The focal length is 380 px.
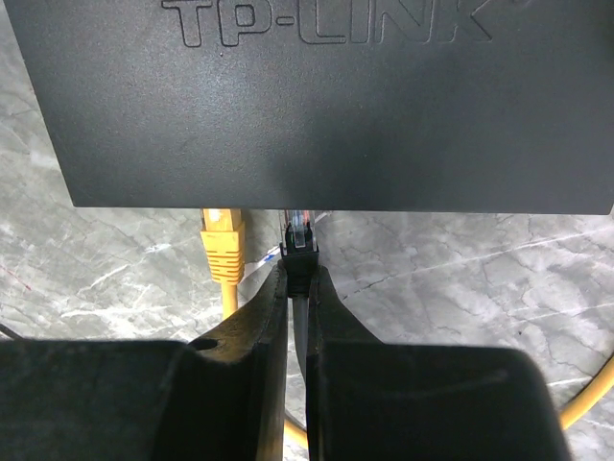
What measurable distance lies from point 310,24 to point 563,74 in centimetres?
6.0

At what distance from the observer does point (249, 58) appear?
9.1cm

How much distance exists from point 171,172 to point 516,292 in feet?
0.44

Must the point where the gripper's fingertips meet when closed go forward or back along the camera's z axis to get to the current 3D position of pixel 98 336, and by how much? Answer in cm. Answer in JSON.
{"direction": "forward", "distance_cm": 3.0}

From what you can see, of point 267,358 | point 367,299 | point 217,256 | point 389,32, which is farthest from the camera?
point 367,299

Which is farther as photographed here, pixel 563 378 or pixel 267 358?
pixel 563 378

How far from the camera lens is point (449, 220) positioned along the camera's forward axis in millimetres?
136

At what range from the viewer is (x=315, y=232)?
13.4cm

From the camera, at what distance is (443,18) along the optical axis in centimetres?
8.4

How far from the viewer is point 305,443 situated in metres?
0.20

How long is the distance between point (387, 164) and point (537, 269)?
84 millimetres

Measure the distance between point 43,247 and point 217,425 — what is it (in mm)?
151

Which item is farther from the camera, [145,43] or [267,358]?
[145,43]

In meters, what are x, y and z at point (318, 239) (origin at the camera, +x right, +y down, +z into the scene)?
(0.001, 0.004, 0.144)

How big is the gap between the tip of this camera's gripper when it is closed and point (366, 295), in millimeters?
28

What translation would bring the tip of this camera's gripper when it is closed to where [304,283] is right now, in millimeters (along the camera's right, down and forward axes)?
(2, 1, -18)

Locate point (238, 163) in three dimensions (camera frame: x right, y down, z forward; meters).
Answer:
(-0.021, -0.018, 0.104)

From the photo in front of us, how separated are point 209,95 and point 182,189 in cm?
2.9

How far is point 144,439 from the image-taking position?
0.03 m

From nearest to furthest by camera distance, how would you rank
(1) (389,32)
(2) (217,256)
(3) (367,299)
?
(1) (389,32)
(2) (217,256)
(3) (367,299)

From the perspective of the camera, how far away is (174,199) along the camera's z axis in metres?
0.11

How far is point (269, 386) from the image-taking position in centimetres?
6.6

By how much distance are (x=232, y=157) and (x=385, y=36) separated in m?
0.05

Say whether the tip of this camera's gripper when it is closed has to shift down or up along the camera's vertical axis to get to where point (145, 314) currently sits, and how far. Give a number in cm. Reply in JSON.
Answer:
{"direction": "down", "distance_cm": 2.0}

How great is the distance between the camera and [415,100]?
92 millimetres

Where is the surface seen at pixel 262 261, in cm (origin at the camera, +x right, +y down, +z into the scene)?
(-2.1, 1.3, 15.1)
